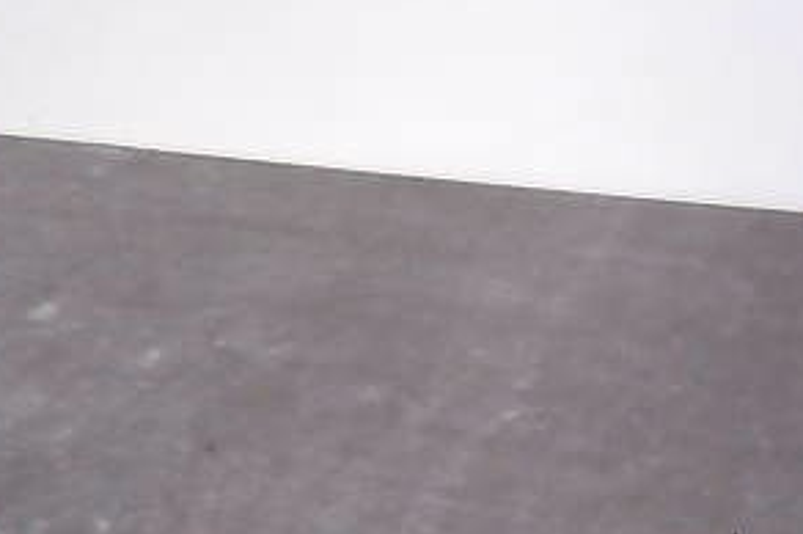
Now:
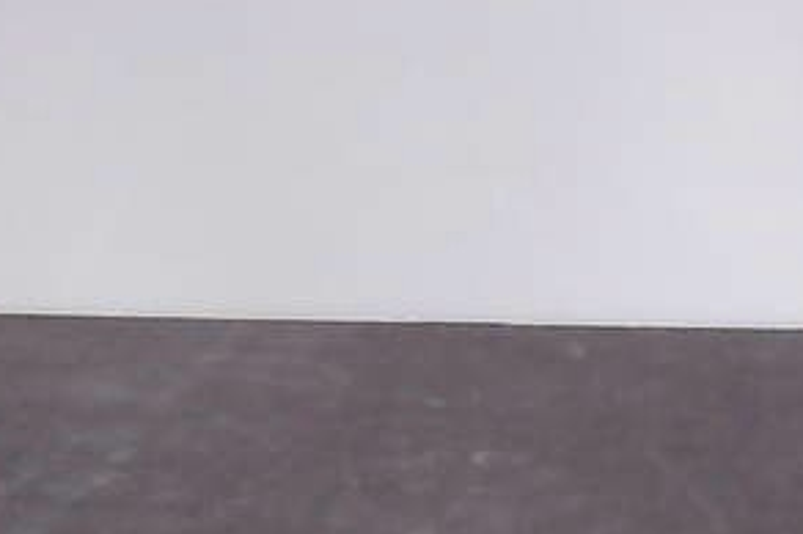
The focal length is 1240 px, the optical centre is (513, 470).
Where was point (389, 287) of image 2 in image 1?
[791, 173]
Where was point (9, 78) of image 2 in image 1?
out of view
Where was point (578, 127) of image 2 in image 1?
out of view
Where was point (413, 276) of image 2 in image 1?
out of view
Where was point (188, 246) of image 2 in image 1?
[580, 116]
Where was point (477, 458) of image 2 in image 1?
out of view
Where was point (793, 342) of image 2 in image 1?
out of view
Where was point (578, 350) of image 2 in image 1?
out of view
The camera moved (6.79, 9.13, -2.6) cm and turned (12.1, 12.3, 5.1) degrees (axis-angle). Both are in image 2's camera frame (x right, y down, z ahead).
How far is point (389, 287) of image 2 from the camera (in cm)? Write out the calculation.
Match in image 1: (791, 173)
Lens distortion: small
Without the rotation = (791, 173) rotated by (-12.1, -12.3, -5.1) degrees = (501, 434)
Parallax in y = 434 - 287 = 147 px
Pixels from centre = 434 - 470 = -36 px
Depth = (focal length * move down - pixels from centre * move ahead) / parallax = (1240 * 9.13 - (-36) * (-2.6)) / 147 = (11321.2 - 93.6) / 147 = 11227.6 / 147 = 76.4 cm
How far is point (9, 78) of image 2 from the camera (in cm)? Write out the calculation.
Match in image 1: out of view, so can't triangulate
Depth ~ 72.4 cm
